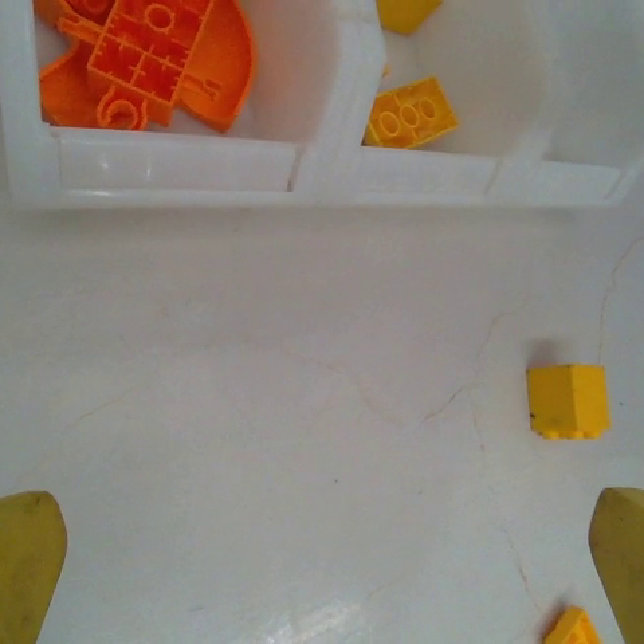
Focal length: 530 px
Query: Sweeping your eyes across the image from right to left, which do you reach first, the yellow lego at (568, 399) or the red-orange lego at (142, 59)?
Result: the yellow lego
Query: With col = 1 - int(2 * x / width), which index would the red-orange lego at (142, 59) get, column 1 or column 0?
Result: column 1
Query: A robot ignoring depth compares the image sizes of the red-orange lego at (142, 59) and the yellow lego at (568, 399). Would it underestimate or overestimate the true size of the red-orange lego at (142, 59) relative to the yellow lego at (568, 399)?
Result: overestimate
